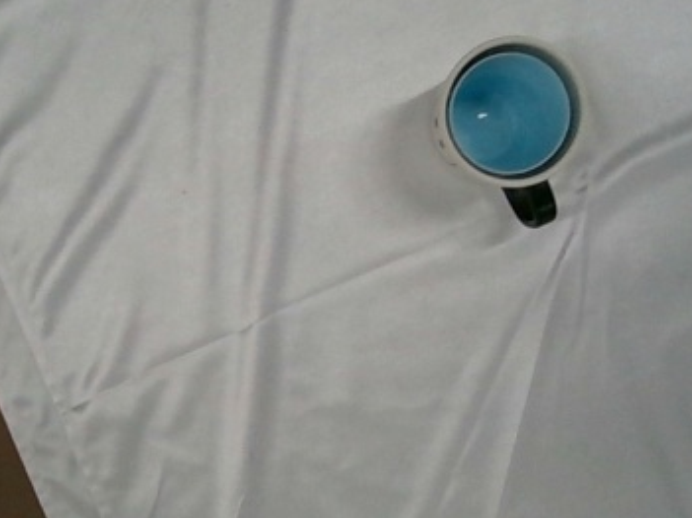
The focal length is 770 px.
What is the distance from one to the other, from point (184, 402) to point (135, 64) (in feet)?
0.863

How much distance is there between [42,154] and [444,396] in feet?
1.186

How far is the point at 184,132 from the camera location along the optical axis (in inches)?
22.58

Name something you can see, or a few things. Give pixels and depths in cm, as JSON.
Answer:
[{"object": "dark handle", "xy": [533, 201], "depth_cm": 51.5}, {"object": "mug", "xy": [572, 111], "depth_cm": 50.0}, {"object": "cup", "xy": [505, 111], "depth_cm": 50.6}]

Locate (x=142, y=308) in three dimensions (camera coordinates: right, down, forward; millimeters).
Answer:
(-158, 38, 581)

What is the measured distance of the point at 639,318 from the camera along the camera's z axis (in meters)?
0.597

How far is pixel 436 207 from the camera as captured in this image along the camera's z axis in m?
0.585

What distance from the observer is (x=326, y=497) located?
1.961ft

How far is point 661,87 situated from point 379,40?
211 millimetres

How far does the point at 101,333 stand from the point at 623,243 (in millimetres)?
404

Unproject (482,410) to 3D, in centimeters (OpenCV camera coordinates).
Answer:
(10.3, 11.7, 59.7)

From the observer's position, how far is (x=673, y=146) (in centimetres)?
58.9

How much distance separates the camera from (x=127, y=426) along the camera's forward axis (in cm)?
58.8

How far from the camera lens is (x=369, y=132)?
0.579 m

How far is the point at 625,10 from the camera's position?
581mm
